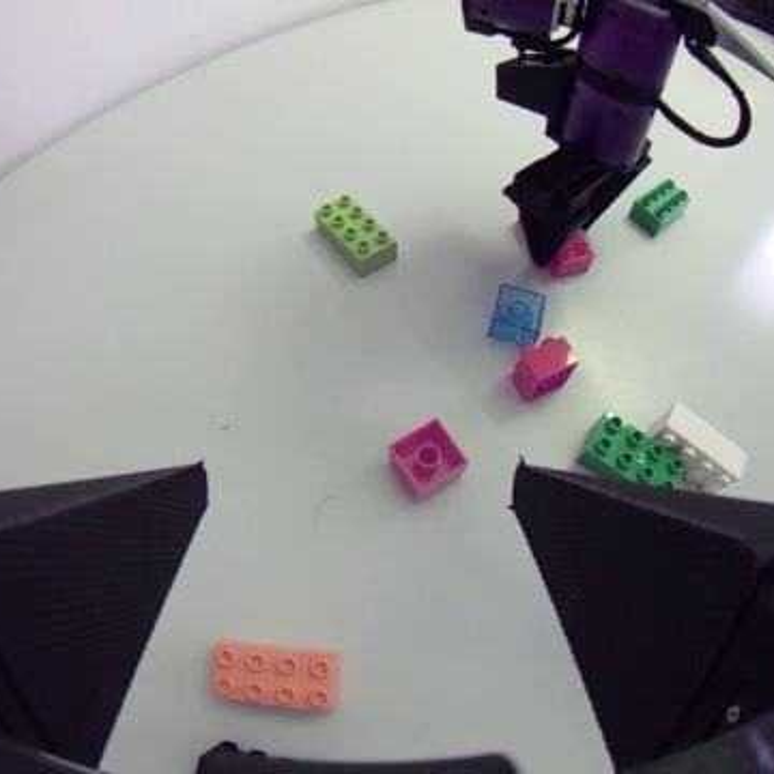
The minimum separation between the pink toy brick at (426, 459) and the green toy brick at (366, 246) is 0.120 metres.
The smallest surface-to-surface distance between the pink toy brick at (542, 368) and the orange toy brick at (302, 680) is 0.177 metres.
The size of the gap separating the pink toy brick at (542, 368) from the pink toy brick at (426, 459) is 0.055 metres.
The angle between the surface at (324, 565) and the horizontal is 0 degrees.
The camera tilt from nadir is 26 degrees.
